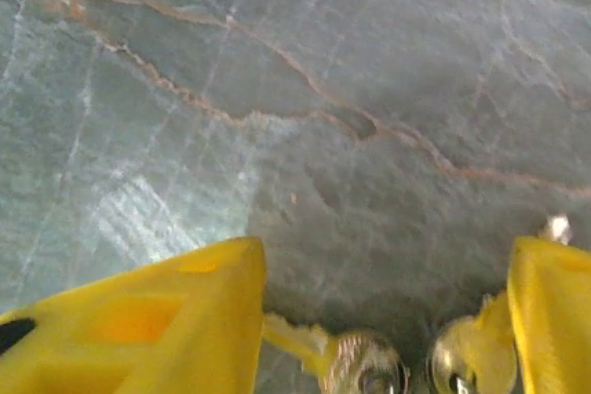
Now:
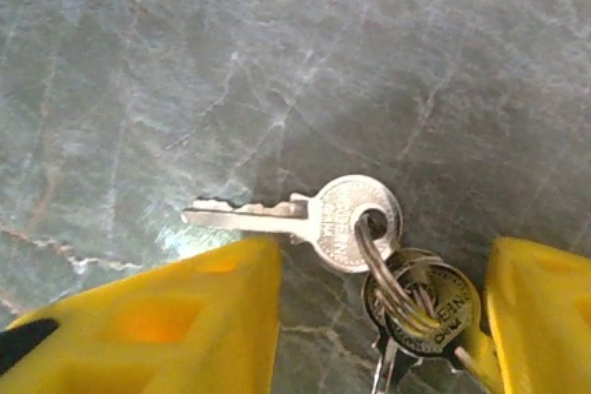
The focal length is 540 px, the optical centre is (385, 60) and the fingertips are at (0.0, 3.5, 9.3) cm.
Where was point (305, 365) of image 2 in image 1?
out of view
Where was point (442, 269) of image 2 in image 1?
out of view
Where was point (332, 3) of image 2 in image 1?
[341, 231]
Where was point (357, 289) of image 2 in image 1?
out of view
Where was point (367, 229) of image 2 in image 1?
out of view
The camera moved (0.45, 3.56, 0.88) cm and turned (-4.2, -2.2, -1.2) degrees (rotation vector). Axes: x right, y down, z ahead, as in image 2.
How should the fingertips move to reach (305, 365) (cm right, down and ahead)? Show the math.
Match in image 1: out of view, so can't triangulate
Depth ≈ 9.6 cm
Right of the camera = (x - centre x) × depth / focal length = (305 - 385) × 9.6 / 540 = -1.4 cm
Down from the camera = (y - centre y) × depth / focal length = (365 - 60) × 9.6 / 540 = 5.4 cm
From the fingertips = (right, down, depth) - fingertips = (-1.4, 5.4, 9.6) - (0.0, 3.5, 9.3) = (-1.4, 1.9, 0.3) cm
Between the fingers? no
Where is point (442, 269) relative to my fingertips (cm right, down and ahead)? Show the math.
Match in image 1: out of view, so can't triangulate
Depth ≈ 9.2 cm
Right of the camera = (x - centre x) × depth / focal length = (442 - 385) × 9.2 / 540 = 1.0 cm
Down from the camera = (y - centre y) × depth / focal length = (269 - 60) × 9.2 / 540 = 3.6 cm
From the fingertips = (right, down, depth) - fingertips = (1.0, 3.6, 9.2) - (0.0, 3.5, 9.3) = (1.0, 0.1, -0.1) cm
Between the fingers? yes
